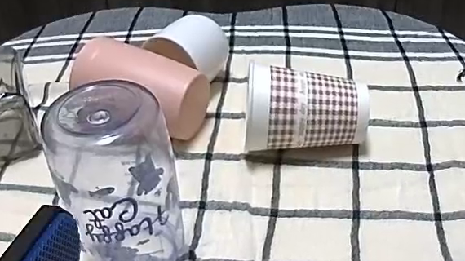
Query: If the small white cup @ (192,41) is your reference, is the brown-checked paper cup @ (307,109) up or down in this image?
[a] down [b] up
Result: [a]
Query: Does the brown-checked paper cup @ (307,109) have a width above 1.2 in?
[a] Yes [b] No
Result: [a]
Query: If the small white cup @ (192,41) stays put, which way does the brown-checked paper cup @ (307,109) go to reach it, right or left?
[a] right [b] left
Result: [b]
